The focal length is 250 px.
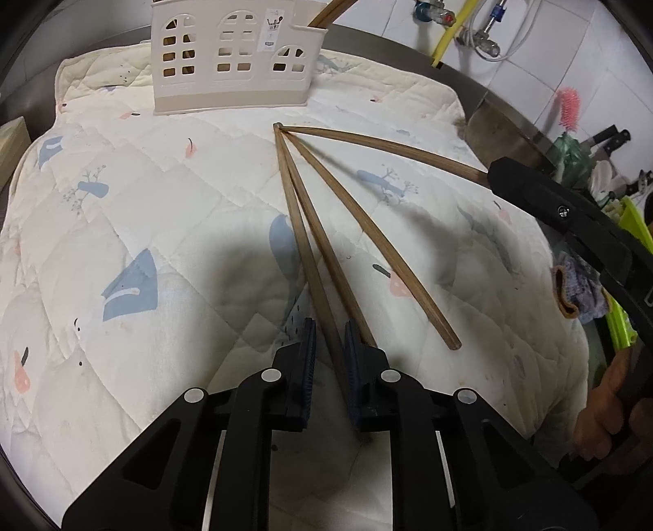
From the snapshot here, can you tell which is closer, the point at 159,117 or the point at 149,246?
the point at 149,246

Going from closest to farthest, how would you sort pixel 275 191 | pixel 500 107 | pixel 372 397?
pixel 372 397 → pixel 275 191 → pixel 500 107

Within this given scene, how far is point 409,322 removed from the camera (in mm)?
140

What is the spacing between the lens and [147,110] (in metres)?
0.197

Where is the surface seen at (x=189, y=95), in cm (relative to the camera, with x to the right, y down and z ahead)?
(-15.2, -18.3, 19.7)

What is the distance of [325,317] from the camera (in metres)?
0.128

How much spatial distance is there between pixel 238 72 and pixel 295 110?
84mm

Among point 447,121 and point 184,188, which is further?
point 447,121

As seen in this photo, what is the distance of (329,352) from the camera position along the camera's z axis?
0.394 ft

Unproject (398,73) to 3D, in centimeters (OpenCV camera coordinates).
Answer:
(12.4, -33.8, 34.0)

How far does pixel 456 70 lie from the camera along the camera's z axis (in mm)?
356

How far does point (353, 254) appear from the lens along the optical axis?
158 mm

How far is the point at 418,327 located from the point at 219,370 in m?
0.112

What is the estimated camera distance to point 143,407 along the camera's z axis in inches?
3.11

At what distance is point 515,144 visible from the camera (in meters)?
0.268

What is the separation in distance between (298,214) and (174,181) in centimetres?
10.0

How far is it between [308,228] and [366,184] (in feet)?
0.252
